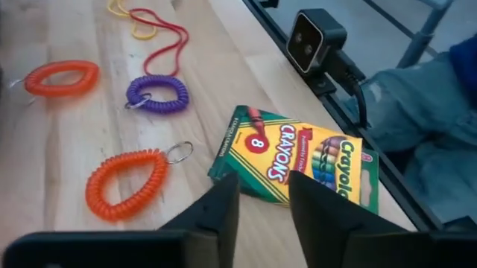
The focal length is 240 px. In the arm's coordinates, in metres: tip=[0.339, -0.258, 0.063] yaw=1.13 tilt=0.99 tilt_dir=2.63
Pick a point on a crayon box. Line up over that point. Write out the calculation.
Crayon box: pixel (273, 144)
Spot straight below the gripper: (246, 223)
Offset right in the image ≈ 0.019 m
Offset up in the image ≈ 0.053 m
Image right, in the arm's axes = (cos(yaw), sin(yaw)) = (cos(1.13), sin(1.13)) = (0.427, 0.904)
Image up, in the arm's axes = (-sin(yaw), cos(yaw)) = (-0.904, 0.427)
Move = offset right · image right + offset up · image up = 0.019 · (0.427, 0.904) + 0.053 · (-0.904, 0.427) = (-0.040, 0.040) m
Target = tip + move = (0.339, -0.258) + (-0.040, 0.040) = (0.299, -0.218) m
Length of the move = √((-0.040)² + 0.040²) = 0.057 m
Lined up already (within 0.02 m)? 0.057 ≥ 0.02, so no
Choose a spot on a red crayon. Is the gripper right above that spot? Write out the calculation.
Red crayon: pixel (254, 112)
Spot straight below the gripper: (246, 223)
Offset right in the image ≈ 0.006 m
Offset up in the image ≈ 0.085 m
Image right, in the arm's axes = (cos(yaw), sin(yaw)) = (cos(1.13), sin(1.13)) = (0.427, 0.904)
Image up, in the arm's axes = (-sin(yaw), cos(yaw)) = (-0.904, 0.427)
Move = offset right · image right + offset up · image up = 0.006 · (0.427, 0.904) + 0.085 · (-0.904, 0.427) = (-0.074, 0.042) m
Target = tip + move = (0.339, -0.258) + (-0.074, 0.042) = (0.265, -0.216) m
Length of the move = √((-0.074)² + 0.042²) = 0.085 m
Lined up (within 0.02 m)? 0.085 ≥ 0.02, so no
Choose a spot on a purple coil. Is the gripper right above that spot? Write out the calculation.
Purple coil: pixel (161, 107)
Spot straight below the gripper: (246, 223)
Offset right in the image ≈ -0.071 m
Offset up in the image ≈ 0.090 m
Image right, in the arm's axes = (cos(yaw), sin(yaw)) = (cos(1.13), sin(1.13)) = (0.427, 0.904)
Image up, in the arm's axes = (-sin(yaw), cos(yaw)) = (-0.904, 0.427)
Move = offset right · image right + offset up · image up = -0.071 · (0.427, 0.904) + 0.090 · (-0.904, 0.427) = (-0.112, -0.026) m
Target = tip + move = (0.339, -0.258) + (-0.112, -0.026) = (0.227, -0.284) m
Length of the move = √((-0.112)² + (-0.026)²) = 0.115 m
Lined up (within 0.02 m)? 0.115 ≥ 0.02, so no
